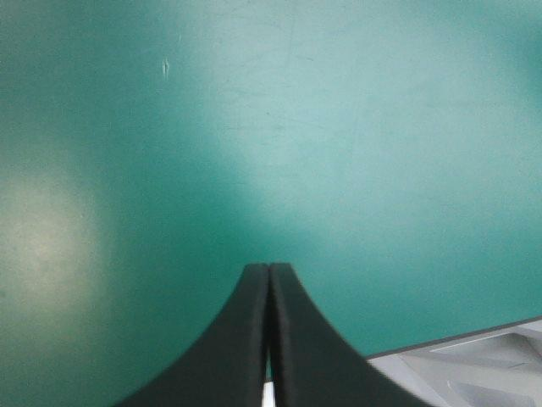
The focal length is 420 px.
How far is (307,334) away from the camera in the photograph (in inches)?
3.15

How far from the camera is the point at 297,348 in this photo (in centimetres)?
7.5

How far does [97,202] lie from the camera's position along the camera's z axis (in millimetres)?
198

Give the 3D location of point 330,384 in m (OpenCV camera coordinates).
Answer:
(0.009, 0.030, 0.063)

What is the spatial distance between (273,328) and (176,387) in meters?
0.034

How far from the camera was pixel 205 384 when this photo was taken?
2.49 inches

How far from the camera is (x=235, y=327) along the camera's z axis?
82 millimetres

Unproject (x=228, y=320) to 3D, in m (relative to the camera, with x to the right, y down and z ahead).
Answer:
(-0.008, 0.028, 0.085)

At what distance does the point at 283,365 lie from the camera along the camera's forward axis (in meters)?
0.071

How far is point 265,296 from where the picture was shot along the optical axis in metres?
0.096

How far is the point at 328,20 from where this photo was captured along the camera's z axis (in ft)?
0.727

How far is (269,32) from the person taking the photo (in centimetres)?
21.8

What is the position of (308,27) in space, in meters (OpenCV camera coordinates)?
(0.022, -0.081, 0.220)
